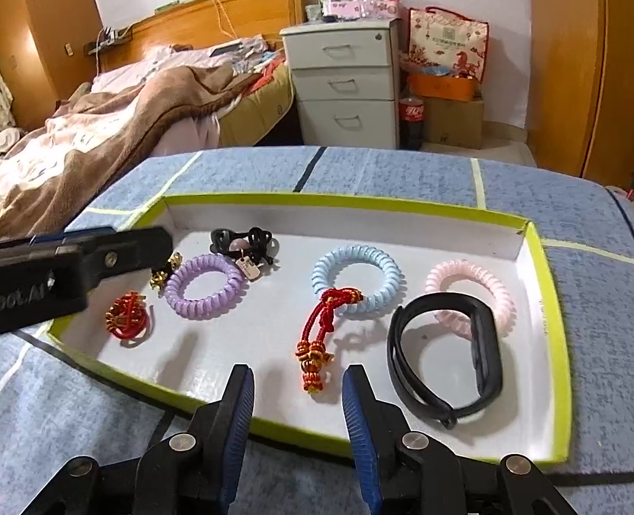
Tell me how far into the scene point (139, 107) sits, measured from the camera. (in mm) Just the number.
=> 763
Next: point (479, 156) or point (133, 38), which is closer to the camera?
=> point (479, 156)
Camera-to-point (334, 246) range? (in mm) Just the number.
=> 239
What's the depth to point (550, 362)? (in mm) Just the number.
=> 131
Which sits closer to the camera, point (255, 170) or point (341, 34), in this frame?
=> point (255, 170)
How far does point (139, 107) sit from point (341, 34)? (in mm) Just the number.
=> 726
